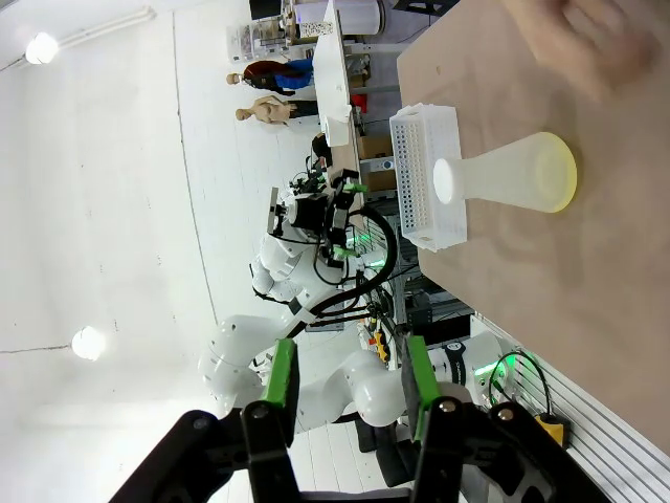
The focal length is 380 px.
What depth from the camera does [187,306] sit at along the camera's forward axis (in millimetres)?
4773

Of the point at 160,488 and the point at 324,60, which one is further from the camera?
the point at 324,60

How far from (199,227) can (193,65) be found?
6.920 feet

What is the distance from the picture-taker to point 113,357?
471.5 centimetres

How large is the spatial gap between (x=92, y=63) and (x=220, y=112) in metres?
2.068

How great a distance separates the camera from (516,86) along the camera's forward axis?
18.42 inches

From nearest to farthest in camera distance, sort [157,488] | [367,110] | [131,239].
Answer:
[157,488], [367,110], [131,239]

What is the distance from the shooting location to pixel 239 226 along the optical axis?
4710 millimetres

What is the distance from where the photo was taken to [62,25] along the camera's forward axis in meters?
3.450

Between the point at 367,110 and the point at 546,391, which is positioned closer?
the point at 546,391

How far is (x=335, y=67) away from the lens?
5.797 ft

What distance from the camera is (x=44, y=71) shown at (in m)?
3.729

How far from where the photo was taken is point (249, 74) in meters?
3.734

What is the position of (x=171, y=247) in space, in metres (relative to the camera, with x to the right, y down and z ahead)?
(-2.145, -0.131, 4.580)

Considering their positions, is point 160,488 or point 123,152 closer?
point 160,488

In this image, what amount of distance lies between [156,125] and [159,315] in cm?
251.8

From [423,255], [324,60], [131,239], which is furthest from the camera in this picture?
[131,239]

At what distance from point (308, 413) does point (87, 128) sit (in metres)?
5.015

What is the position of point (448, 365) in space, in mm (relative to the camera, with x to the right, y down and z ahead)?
(265, 256, 856)

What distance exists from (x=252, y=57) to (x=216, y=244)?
7.963 feet

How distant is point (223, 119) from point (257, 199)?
3.637 ft

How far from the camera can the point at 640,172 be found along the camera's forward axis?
11.44 inches

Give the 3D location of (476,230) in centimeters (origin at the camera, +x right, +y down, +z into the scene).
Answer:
(26.2, -5.2, 67.9)
